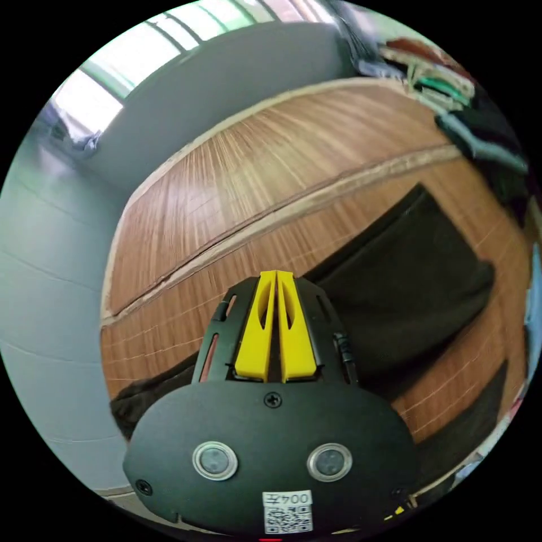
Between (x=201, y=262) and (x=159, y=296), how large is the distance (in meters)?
0.14

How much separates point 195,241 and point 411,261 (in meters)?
0.38

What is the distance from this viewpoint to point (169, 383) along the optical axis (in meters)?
0.22

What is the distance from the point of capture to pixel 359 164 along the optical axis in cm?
23.5

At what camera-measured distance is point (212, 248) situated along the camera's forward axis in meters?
0.29

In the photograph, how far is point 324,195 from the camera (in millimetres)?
240

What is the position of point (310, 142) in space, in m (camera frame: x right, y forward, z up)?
(0.089, 0.294, 0.318)

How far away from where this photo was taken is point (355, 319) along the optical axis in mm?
171

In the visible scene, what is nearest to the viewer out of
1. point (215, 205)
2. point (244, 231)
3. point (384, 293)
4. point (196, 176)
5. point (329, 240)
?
point (384, 293)

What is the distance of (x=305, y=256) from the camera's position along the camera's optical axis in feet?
0.72

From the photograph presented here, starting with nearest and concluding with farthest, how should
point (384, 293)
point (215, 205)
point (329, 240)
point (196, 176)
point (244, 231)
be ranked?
point (384, 293) → point (329, 240) → point (244, 231) → point (215, 205) → point (196, 176)

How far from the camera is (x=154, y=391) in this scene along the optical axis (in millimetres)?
226

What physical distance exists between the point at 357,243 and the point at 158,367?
435 millimetres

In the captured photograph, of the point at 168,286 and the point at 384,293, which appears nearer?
the point at 384,293

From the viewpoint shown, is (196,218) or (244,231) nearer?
(244,231)

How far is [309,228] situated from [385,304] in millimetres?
151

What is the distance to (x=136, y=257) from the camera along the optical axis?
412 millimetres

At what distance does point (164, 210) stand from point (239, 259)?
1.281ft

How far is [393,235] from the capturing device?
181mm

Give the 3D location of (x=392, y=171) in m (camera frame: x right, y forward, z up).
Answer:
(0.226, 0.208, 0.197)

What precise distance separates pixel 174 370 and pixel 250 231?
289mm

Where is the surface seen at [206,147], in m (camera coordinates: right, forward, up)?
(-0.265, 0.482, 0.516)

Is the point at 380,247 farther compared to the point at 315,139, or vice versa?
the point at 315,139
